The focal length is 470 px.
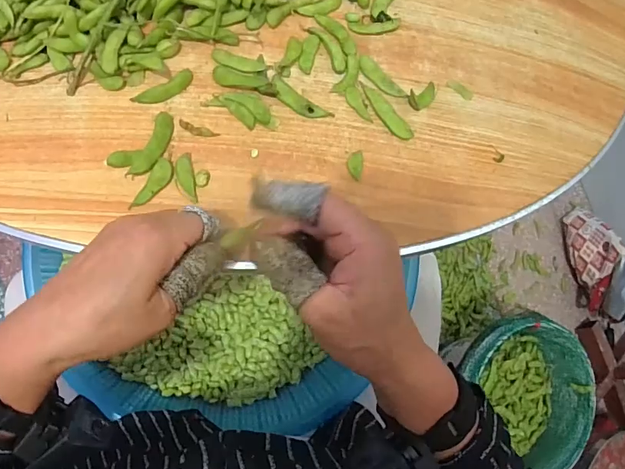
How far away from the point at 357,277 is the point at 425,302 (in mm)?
346

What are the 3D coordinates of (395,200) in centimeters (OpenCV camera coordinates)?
(6.1, -2.5, 34.1)

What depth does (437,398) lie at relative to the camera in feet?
0.844

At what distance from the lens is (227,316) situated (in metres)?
0.541

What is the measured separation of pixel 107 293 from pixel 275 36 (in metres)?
0.250

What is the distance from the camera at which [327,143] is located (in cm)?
34.3

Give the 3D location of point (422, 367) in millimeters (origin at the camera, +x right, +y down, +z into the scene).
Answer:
(63, 71, 248)

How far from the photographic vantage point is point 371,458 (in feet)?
0.822

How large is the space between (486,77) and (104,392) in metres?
0.489

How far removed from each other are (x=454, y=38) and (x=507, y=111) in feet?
0.259

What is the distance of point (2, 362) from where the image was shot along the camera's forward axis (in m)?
0.194

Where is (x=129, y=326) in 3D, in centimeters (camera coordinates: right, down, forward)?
(-8.7, 4.4, 21.1)

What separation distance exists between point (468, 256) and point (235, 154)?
94.2cm

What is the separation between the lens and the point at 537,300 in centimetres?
115.4

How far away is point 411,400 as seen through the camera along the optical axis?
0.826 ft

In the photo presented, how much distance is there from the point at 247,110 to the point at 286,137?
0.111ft

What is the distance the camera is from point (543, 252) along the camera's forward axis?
120.0cm

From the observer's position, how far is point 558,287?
117.4 cm
